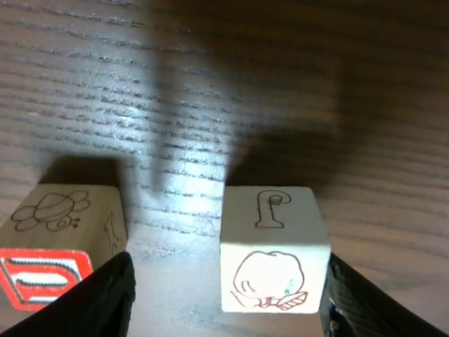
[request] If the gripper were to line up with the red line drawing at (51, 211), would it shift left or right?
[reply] Pretty sure it's left.
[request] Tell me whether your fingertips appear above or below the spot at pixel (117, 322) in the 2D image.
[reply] The fingertips appear above the spot at pixel (117, 322) in the 2D image.
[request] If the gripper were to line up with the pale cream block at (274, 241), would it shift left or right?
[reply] Pretty sure it's right.
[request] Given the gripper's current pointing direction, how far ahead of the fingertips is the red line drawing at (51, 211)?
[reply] 9 mm forward.
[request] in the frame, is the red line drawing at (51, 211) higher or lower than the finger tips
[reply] In the frame, the red line drawing at (51, 211) appears higher than the finger tips.
